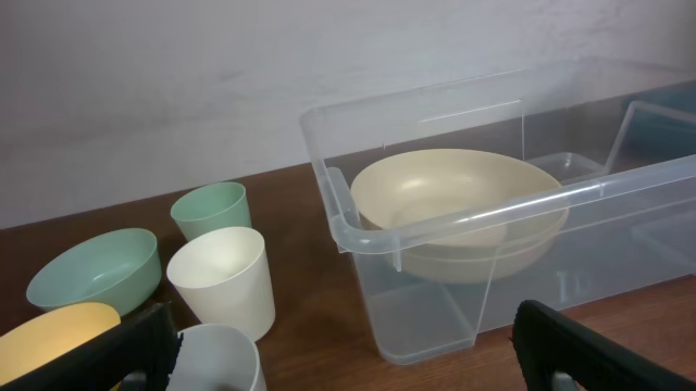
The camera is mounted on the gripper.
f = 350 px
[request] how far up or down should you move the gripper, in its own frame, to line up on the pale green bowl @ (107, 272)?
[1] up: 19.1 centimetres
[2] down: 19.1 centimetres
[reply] [2] down: 19.1 centimetres
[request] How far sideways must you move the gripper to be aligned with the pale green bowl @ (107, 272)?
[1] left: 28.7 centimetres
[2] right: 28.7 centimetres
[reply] [1] left: 28.7 centimetres
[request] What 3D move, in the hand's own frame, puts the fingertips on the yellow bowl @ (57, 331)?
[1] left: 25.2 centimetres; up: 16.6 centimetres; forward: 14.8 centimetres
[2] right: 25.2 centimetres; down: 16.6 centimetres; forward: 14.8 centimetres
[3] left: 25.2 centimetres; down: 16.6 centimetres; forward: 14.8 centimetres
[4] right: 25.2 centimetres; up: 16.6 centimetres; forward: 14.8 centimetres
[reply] [3] left: 25.2 centimetres; down: 16.6 centimetres; forward: 14.8 centimetres
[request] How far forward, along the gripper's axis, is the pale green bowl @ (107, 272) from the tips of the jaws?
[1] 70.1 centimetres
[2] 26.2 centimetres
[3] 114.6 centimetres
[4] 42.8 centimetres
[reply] [2] 26.2 centimetres
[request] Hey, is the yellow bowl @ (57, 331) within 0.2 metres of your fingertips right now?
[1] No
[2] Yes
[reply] [1] No
